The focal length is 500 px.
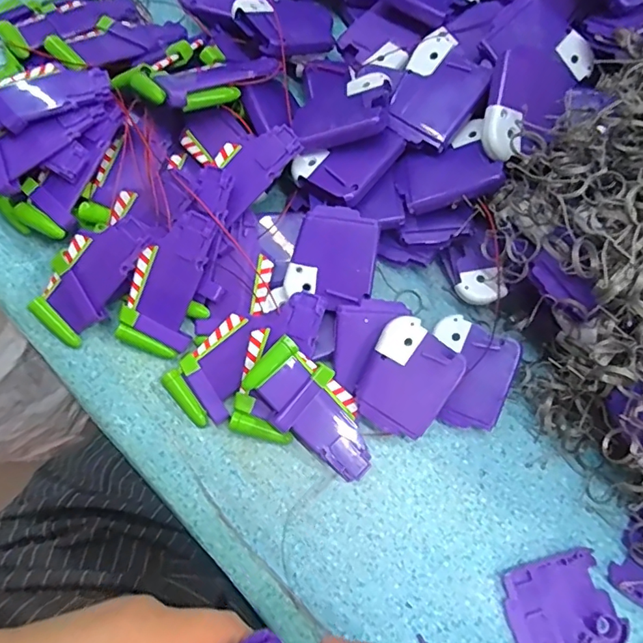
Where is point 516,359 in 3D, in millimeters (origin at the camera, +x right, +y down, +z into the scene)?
(116, 23, 298)

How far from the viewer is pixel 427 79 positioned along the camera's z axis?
0.303 m

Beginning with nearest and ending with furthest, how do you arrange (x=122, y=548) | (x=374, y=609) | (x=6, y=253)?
1. (x=374, y=609)
2. (x=6, y=253)
3. (x=122, y=548)

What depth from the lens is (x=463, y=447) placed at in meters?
0.308

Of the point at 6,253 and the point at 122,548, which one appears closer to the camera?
the point at 6,253

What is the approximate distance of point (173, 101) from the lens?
285 millimetres

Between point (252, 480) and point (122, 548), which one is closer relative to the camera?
point (252, 480)

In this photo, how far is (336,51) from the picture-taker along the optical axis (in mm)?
362

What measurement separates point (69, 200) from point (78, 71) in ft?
0.255

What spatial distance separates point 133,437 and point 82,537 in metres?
0.163

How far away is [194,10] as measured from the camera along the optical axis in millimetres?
354

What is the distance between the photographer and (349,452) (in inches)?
11.68

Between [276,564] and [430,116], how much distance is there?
27.4 cm

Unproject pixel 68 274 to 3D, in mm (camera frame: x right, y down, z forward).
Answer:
(-151, -28, 300)

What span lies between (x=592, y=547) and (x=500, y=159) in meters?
0.231

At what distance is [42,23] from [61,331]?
0.216 meters

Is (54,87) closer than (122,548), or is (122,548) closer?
(54,87)

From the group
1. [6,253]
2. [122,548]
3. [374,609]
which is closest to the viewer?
[374,609]

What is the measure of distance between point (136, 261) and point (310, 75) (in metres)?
0.176

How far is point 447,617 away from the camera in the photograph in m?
0.283

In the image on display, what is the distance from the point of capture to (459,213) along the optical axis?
299 millimetres

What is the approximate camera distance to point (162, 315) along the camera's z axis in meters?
0.304

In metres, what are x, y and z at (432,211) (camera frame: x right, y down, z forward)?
(0.067, -0.066, 0.302)
